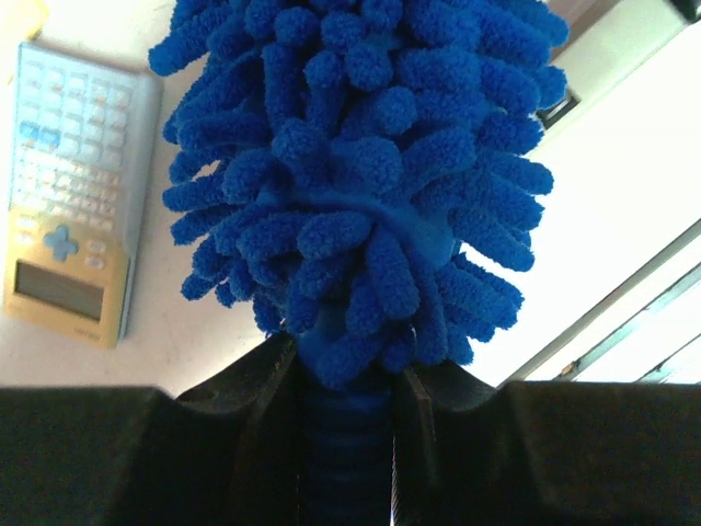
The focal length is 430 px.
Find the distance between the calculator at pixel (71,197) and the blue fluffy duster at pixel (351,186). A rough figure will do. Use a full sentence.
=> The real-world distance between the calculator at pixel (71,197) and the blue fluffy duster at pixel (351,186) is approximately 21 centimeters.
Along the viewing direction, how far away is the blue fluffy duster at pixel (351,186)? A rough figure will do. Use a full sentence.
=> The distance from the camera to the blue fluffy duster at pixel (351,186) is 9 centimeters.
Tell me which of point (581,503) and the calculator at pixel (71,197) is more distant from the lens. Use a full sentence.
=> Of point (581,503) and the calculator at pixel (71,197), the one farther from the camera is the calculator at pixel (71,197).
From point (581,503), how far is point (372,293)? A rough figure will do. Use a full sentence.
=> Measured in 3D, the distance from point (581,503) to point (372,293) is 7 centimeters.
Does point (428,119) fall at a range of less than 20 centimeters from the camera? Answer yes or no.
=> yes
